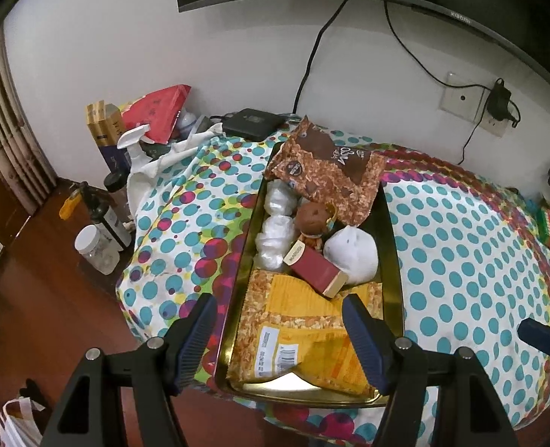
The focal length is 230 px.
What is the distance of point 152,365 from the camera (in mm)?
59

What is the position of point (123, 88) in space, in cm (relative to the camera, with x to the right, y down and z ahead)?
(-51.9, -46.9, 56.7)

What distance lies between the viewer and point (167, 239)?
0.307m

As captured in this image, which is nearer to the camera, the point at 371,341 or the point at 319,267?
the point at 371,341

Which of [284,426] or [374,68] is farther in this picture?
[374,68]

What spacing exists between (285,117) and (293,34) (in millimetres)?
199

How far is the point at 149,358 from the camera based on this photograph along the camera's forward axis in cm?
6.2

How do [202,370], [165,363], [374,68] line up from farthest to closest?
[374,68] > [202,370] > [165,363]

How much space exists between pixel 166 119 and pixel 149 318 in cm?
45.2

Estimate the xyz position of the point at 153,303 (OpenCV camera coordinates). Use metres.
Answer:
(-0.149, 0.096, 0.244)

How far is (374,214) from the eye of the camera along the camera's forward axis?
29.0 centimetres

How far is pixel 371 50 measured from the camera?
0.318 meters

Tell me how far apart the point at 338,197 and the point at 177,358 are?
242 mm

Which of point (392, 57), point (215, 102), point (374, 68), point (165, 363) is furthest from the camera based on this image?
point (215, 102)

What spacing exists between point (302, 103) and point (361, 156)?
0.884 ft

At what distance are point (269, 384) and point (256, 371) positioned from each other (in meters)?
0.040

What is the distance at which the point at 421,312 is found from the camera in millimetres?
219

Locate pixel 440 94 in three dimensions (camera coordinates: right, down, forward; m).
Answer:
(0.323, -0.259, 0.316)

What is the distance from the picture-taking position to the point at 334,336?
163 millimetres

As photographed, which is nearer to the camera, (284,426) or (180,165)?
(284,426)

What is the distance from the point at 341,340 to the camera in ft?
0.533

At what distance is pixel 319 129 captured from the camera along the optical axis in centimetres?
29.1

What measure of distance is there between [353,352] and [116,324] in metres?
1.127
